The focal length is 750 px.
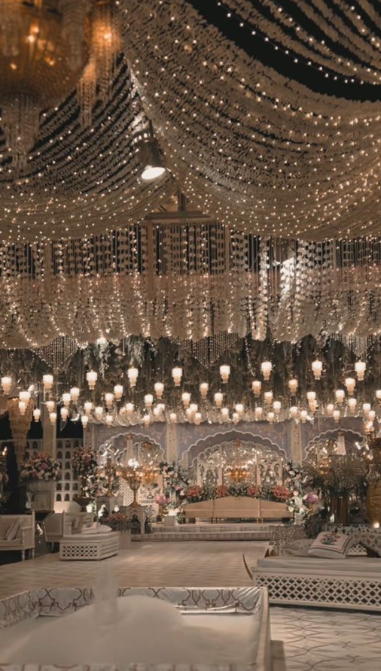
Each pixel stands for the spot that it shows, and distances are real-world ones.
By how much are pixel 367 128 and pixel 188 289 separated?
3204 mm

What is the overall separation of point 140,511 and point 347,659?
516 inches

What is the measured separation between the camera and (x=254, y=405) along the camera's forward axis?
52.1 feet

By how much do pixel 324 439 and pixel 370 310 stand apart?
12.4 metres

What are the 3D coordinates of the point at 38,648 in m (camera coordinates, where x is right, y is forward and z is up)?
(-0.70, 3.41, -1.44)

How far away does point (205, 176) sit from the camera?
4.69 meters

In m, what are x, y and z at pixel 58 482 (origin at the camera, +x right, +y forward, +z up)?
(-3.47, 19.64, -3.87)

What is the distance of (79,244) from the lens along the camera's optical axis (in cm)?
645

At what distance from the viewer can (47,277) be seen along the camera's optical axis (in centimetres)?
662

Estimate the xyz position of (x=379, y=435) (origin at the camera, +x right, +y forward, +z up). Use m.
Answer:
(2.47, 9.71, -1.30)

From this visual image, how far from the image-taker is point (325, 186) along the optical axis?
4616 mm

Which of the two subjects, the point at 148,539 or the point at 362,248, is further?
the point at 148,539

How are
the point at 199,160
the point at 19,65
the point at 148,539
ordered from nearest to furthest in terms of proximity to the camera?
the point at 19,65
the point at 199,160
the point at 148,539

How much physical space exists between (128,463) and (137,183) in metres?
15.8

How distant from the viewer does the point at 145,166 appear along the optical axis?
15.9 feet

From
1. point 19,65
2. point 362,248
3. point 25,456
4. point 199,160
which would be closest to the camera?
point 19,65

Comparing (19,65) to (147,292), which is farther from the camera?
(147,292)

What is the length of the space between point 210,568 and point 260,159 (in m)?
7.89

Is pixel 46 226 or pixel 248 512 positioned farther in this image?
pixel 248 512

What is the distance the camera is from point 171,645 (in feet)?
11.1

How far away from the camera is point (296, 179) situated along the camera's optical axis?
455cm

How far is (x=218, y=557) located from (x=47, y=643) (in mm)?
9798

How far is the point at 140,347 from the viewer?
11856 millimetres
